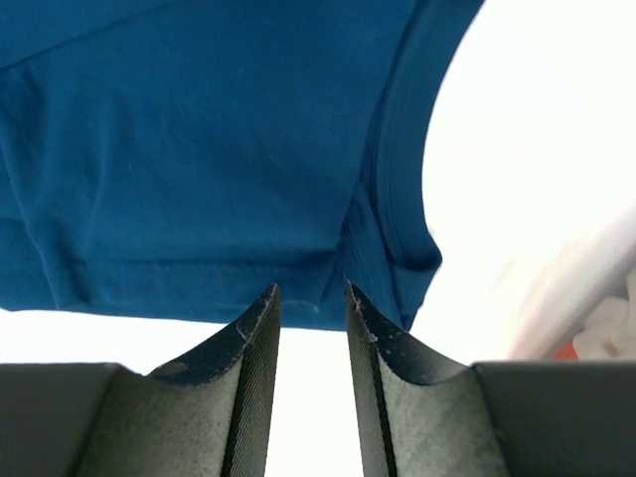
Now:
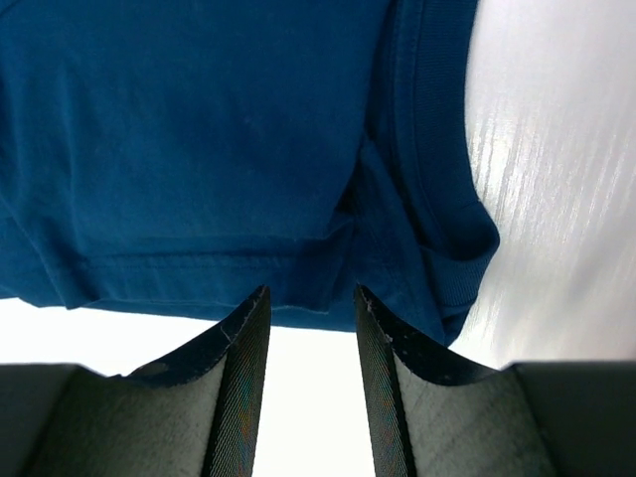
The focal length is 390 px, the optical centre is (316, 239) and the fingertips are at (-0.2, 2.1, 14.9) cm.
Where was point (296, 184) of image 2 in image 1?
[306, 209]
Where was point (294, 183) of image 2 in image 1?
[305, 208]
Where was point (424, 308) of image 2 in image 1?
[390, 308]
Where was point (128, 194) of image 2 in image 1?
[159, 205]
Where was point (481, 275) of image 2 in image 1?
[427, 286]
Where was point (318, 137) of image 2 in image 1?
[326, 177]
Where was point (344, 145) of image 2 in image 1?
[346, 184]
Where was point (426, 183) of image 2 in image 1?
[394, 216]
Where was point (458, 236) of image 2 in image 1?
[413, 255]
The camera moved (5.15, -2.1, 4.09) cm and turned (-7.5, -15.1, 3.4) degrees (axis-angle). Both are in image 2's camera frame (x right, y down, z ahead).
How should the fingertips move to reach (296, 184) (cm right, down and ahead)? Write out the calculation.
Same point in image 1: (306, 209)
Lens distortion: small
Corrected for the turn = (306, 209) rotated by (7.5, 15.1, -3.4) degrees = (408, 152)
Shift in x = 408 - 296 = 112 px
Pixels from centre = 408 - 316 = 92 px
Depth = (focal length * move right - pixels from centre * move ahead) / shift = (390 * 5.15 - 92 * 4.09) / 112 = (2008.5 - 376.28) / 112 = 1632.22 / 112 = 14.6 cm
Right of the camera = (x - centre x) * depth / focal length = (296 - 316) * 14.6 / 390 = -0.7 cm
Down from the camera = (y - centre y) * depth / focal length = (184 - 239) * 14.6 / 390 = -2.1 cm
From the fingertips = (right, down, depth) - fingertips = (-0.7, -2.1, 14.6) - (-0.2, 2.1, 14.9) = (-0.5, -4.2, -0.3) cm
Between the fingers? no
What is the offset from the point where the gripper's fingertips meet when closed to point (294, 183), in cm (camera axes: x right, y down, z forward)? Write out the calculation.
Same point in image 1: (305, 208)
Lens distortion: small
Corrected for the turn = (305, 208) rotated by (7.5, 15.1, -3.4) degrees = (407, 152)
Shift in x = 407 - 294 = 113 px
Pixels from centre = 407 - 316 = 91 px
Depth = (focal length * move right - pixels from centre * move ahead) / shift = (390 * 5.15 - 91 * 4.09) / 113 = (2008.5 - 372.19) / 113 = 1636.31 / 113 = 14.5 cm
Right of the camera = (x - centre x) * depth / focal length = (294 - 316) * 14.5 / 390 = -0.8 cm
Down from the camera = (y - centre y) * depth / focal length = (183 - 239) * 14.5 / 390 = -2.1 cm
From the fingertips = (right, down, depth) - fingertips = (-0.8, -2.1, 14.5) - (-0.2, 2.1, 14.9) = (-0.6, -4.2, -0.4) cm
Between the fingers? no
